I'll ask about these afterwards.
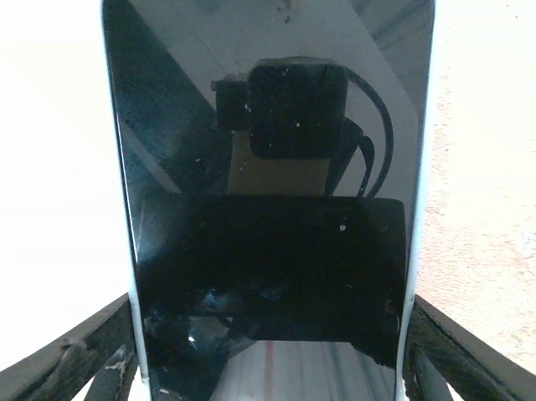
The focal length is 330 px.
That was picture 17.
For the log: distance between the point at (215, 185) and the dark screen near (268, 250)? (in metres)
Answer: approx. 0.020 meters
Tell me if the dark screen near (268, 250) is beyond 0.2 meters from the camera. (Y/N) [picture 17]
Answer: N
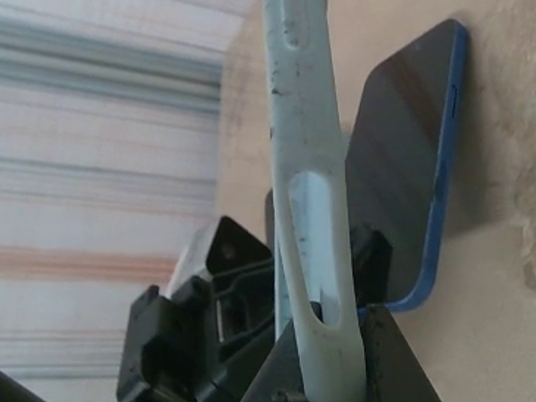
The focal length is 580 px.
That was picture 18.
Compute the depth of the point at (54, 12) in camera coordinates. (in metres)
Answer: approx. 0.684 meters
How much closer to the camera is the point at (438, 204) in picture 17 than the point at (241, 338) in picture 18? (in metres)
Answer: 0.148 meters
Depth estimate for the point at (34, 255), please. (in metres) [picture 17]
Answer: approx. 0.093 meters
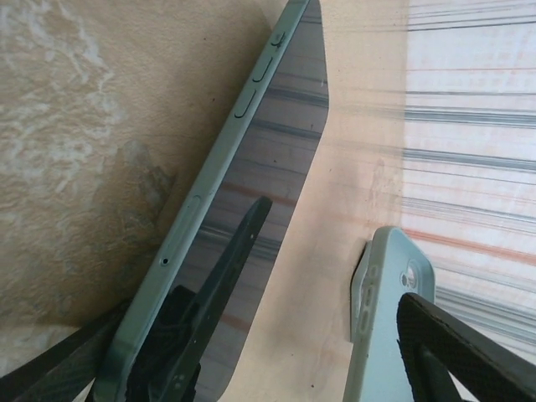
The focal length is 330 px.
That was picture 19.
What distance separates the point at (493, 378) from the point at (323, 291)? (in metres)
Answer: approx. 0.215 meters
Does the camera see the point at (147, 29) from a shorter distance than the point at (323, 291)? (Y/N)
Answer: Y
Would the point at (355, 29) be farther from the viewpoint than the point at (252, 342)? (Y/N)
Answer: Y
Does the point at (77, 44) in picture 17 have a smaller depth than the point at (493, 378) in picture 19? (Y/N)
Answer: N
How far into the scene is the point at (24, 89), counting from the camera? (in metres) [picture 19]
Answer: approx. 0.062 meters
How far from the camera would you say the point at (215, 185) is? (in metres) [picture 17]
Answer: approx. 0.077 meters
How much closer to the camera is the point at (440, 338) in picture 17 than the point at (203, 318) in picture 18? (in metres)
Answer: 0.189 meters
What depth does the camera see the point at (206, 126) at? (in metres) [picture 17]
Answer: approx. 0.074 meters
